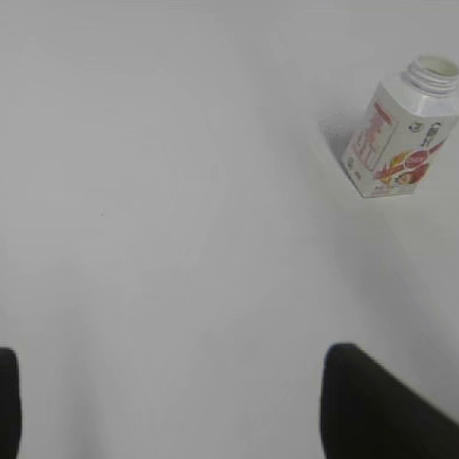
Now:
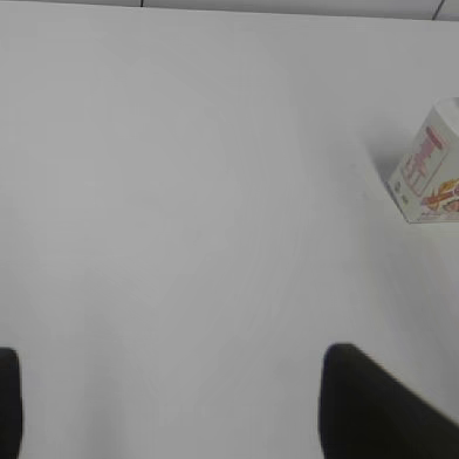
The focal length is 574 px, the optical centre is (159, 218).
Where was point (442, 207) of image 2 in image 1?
[394, 181]
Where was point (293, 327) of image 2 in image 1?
[258, 307]
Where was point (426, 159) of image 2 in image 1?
[376, 134]
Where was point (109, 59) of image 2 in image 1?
[58, 50]
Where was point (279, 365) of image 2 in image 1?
[246, 346]
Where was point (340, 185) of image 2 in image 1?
[295, 165]
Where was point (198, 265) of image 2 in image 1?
[161, 252]
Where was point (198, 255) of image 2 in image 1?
[161, 243]
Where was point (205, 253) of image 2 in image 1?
[168, 240]
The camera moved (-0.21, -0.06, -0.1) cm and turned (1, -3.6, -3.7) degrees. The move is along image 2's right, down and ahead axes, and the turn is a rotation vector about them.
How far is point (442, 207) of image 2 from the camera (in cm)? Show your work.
Same point in image 1: (394, 181)
Lens distortion: small
With the camera's turn undone = (394, 181) rotated by (-1, 3.6, 3.7) degrees = (439, 207)
Shift in x = 439 - 442 = -3 px, too small to triangulate
Estimated depth: about 45.7 cm
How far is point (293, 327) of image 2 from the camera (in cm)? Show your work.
Same point in image 1: (258, 307)
Lens distortion: small
With the camera's turn undone = (258, 307) rotated by (-1, 3.6, 3.7) degrees = (290, 326)
Shift in x = 290 - 293 = -3 px, too small to triangulate
Estimated depth: about 38.9 cm
